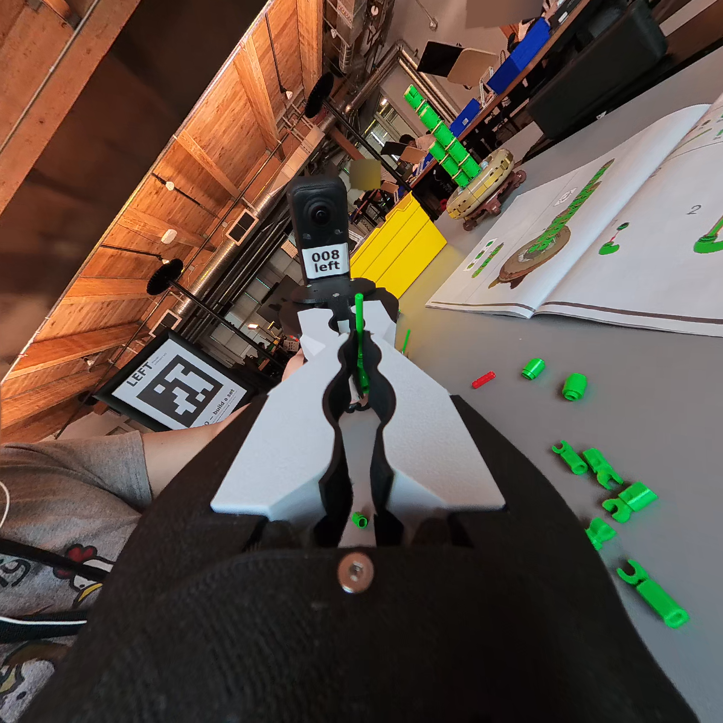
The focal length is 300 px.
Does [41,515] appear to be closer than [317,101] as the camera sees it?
Yes

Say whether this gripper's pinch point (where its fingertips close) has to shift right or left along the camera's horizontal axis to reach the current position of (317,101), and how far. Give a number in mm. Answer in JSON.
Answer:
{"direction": "left", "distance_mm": 407}

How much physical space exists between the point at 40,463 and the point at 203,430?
16.8 cm

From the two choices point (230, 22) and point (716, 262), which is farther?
point (230, 22)

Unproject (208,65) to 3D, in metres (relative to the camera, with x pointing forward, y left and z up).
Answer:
(2.273, 1.150, 2.217)

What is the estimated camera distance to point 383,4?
4.47 metres

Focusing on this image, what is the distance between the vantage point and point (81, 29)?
6.933 feet

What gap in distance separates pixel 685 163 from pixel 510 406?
6.44 inches

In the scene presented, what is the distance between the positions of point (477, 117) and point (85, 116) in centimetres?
286.5

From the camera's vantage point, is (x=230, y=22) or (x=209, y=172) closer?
(x=230, y=22)

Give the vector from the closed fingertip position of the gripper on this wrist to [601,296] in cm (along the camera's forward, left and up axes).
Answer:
(0.6, -12.7, 2.1)

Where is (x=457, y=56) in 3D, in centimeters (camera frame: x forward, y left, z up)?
(190.9, -60.6, 192.1)

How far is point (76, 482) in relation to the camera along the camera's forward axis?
13.70 inches

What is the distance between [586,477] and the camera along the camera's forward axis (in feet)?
0.38

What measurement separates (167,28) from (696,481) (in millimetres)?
3541

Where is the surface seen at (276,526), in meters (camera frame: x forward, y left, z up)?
(0.060, 0.017, -0.033)

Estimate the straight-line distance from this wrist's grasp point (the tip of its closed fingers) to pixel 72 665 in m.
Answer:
0.13

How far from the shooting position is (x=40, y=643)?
216mm

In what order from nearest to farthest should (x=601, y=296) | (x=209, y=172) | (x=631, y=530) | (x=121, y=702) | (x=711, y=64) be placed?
(x=121, y=702)
(x=631, y=530)
(x=601, y=296)
(x=711, y=64)
(x=209, y=172)

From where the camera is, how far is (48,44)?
83.01 inches

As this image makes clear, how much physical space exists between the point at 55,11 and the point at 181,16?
0.77 metres

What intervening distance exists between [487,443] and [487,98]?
279.4 cm

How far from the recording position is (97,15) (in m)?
2.11

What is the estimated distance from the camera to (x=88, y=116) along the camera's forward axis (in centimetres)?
224.0

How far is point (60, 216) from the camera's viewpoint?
2.37 metres

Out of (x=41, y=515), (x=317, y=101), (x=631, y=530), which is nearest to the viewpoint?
(x=631, y=530)

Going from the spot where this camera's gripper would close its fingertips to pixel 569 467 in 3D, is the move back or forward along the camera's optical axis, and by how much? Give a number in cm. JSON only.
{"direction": "back", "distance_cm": 3.1}
